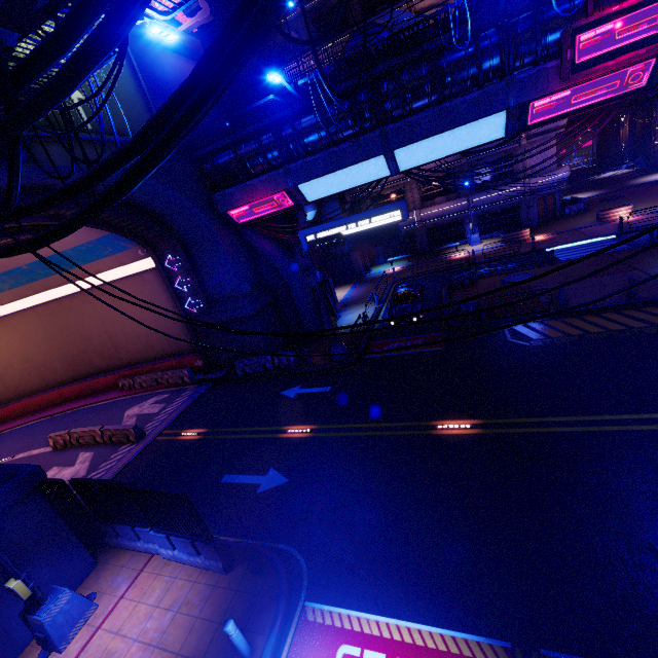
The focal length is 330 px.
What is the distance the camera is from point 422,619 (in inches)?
269

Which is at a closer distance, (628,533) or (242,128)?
(628,533)

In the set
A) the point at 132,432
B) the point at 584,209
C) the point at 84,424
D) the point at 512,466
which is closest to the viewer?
the point at 512,466

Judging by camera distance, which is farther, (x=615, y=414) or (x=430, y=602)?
(x=615, y=414)

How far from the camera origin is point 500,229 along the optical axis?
109 ft

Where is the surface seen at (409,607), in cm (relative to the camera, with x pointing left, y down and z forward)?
(-174, 600, 710)

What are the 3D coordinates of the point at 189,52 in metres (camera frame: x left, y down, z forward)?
(7.77, -15.39, 18.34)

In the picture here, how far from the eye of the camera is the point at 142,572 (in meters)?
9.66

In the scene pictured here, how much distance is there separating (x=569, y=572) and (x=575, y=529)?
3.39 ft

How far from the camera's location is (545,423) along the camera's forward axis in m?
10.5

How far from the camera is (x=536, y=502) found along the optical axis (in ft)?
27.3

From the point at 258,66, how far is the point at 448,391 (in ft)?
121

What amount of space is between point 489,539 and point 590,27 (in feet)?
53.4

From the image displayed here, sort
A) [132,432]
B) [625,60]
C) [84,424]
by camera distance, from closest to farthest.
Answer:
[625,60] < [132,432] < [84,424]

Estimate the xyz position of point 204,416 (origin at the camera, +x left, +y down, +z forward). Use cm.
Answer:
(667, 470, 1758)

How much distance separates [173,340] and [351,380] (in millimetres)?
14577

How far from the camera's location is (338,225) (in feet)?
51.1

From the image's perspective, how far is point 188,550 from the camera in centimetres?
915

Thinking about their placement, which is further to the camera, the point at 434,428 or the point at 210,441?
the point at 210,441

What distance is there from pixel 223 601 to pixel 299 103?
722 inches

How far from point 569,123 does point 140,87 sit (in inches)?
1750

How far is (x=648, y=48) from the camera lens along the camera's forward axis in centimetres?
1098

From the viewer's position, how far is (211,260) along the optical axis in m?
19.5
